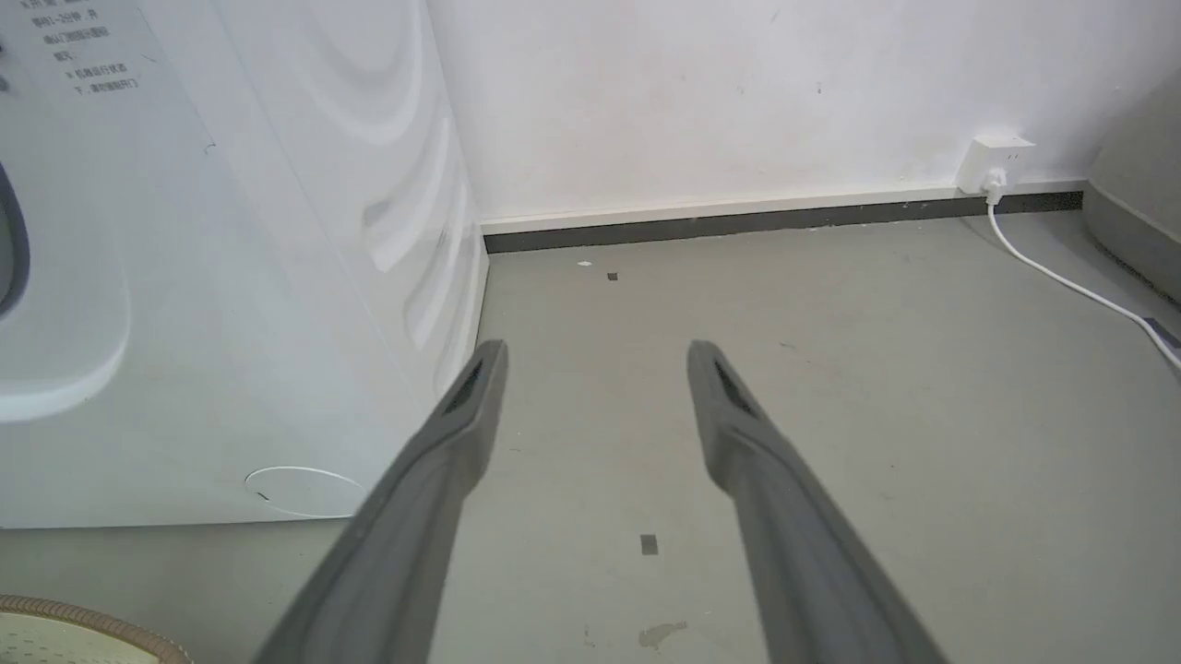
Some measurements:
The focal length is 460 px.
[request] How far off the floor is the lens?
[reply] 500 millimeters
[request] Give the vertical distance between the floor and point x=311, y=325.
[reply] 312 millimeters
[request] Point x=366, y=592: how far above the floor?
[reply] 437 millimeters
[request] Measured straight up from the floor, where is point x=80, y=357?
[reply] 283 millimeters
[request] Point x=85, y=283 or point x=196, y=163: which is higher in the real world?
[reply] Point x=196, y=163
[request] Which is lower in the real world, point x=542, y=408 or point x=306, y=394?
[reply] Point x=542, y=408
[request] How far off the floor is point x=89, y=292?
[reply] 337 millimeters
